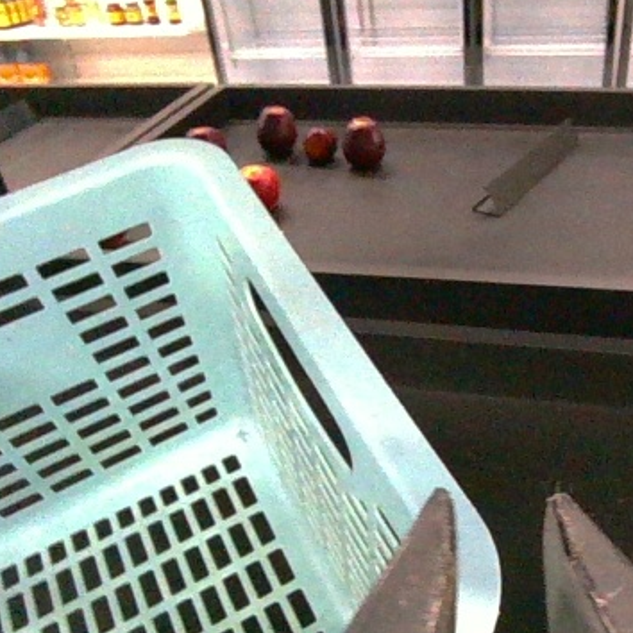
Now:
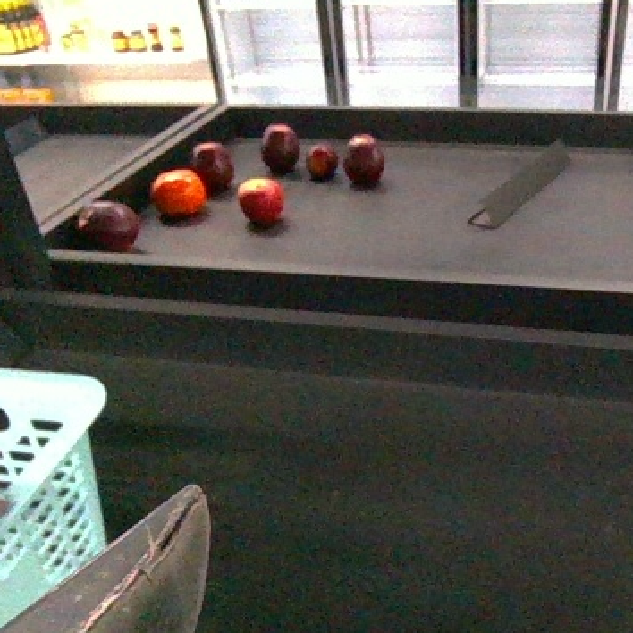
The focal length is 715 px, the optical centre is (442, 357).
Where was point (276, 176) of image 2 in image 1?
[273, 161]
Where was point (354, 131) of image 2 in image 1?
[353, 112]
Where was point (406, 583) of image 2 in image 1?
hidden
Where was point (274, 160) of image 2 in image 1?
[271, 143]
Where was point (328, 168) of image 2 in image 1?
[326, 153]
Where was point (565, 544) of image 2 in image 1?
hidden
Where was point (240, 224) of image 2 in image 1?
hidden
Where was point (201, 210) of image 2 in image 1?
hidden
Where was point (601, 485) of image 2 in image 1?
[614, 503]
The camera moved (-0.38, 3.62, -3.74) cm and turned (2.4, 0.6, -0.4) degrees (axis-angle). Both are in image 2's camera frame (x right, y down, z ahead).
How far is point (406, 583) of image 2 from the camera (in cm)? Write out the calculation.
Match in image 1: hidden, so can't triangulate
Estimated depth ~ 57.2 cm
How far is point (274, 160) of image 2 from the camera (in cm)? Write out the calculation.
Match in image 1: (271, 143)
Lens distortion: small
Corrected for the turn = (271, 143) rotated by (-2.4, -0.6, 0.4) degrees = (266, 174)
Parallax in y = 174 - 160 = 14 px
Pixels from centre = 174 - 357 = -183 px
Depth = (focal length * move down - pixels from centre * move ahead) / parallax = (715 * 3.62 - (-183) * (-3.74)) / 14 = (2588.3 - 684.42) / 14 = 1903.88 / 14 = 136.0 cm
